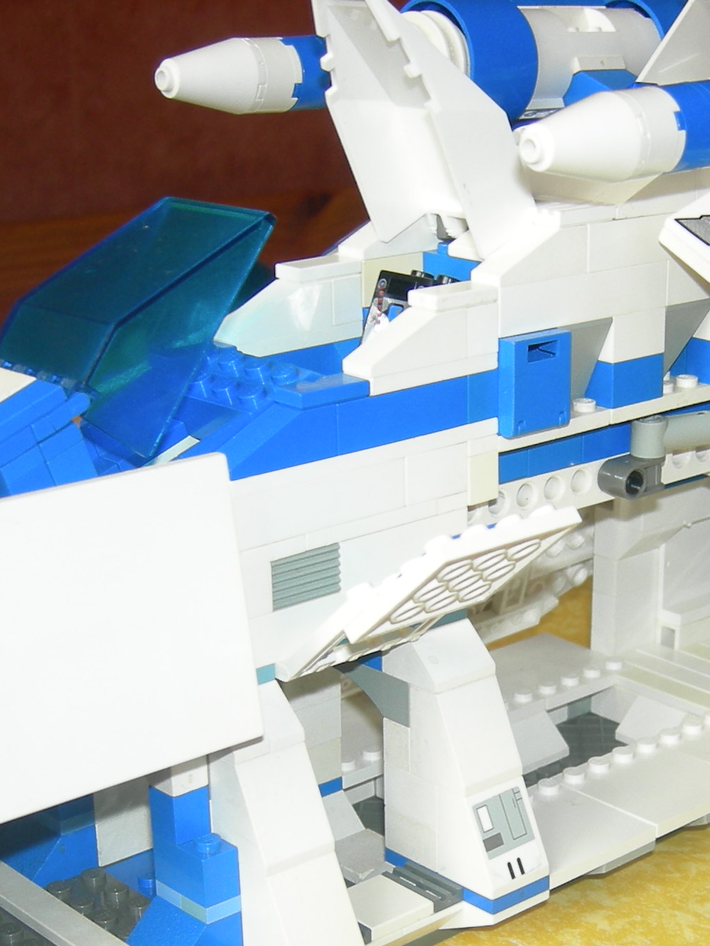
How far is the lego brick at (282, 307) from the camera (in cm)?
37.7
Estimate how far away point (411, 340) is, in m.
0.349
